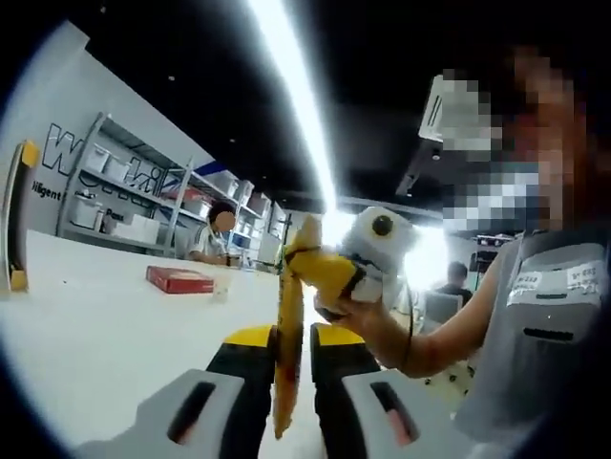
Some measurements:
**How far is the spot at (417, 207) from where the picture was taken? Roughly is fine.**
About 4.1 meters

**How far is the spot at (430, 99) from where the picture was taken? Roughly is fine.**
About 1.2 meters

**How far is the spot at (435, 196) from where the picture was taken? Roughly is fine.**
About 3.4 meters

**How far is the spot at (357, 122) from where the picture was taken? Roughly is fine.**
About 2.3 meters

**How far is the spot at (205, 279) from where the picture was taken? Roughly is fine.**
About 0.7 meters

